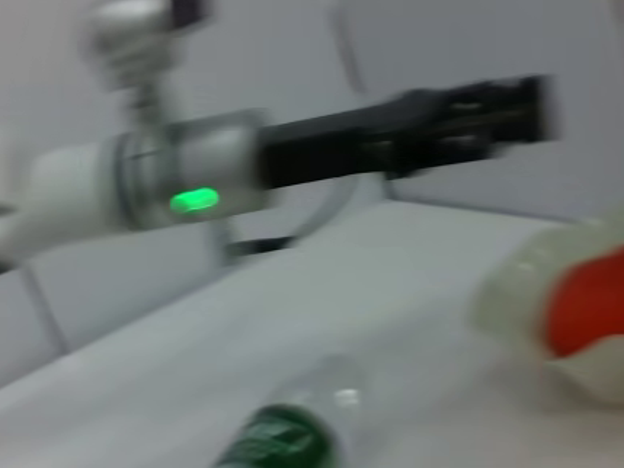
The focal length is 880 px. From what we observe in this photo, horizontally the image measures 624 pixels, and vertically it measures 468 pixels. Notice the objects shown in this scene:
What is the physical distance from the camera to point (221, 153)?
0.480 m

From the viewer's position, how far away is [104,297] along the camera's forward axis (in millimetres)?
916

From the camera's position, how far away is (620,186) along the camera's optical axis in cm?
69.2

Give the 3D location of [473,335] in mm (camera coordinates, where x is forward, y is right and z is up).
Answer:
(629, 114, -72)

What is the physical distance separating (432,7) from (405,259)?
23.1cm

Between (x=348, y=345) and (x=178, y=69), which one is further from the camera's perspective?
(x=178, y=69)

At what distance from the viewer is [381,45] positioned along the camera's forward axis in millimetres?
914

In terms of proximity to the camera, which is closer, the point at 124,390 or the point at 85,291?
the point at 124,390

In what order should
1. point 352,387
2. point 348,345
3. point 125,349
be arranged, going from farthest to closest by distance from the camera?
point 125,349, point 348,345, point 352,387

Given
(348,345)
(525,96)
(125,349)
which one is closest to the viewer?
(525,96)

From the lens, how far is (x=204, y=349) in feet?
2.573

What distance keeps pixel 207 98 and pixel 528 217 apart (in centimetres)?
34.6

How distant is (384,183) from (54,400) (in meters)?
0.452

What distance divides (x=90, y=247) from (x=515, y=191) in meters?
0.426

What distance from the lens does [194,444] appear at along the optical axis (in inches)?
24.21

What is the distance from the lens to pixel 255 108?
94.1 centimetres

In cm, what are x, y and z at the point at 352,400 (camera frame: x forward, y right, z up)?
(53.0, 2.4, -10.0)

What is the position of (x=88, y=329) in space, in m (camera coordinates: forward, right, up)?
(0.914, -0.235, -0.100)

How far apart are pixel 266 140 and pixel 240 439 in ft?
0.531

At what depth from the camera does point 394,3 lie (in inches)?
33.92

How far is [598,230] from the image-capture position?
59.9cm

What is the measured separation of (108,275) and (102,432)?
0.256m

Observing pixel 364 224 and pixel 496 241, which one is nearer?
pixel 496 241
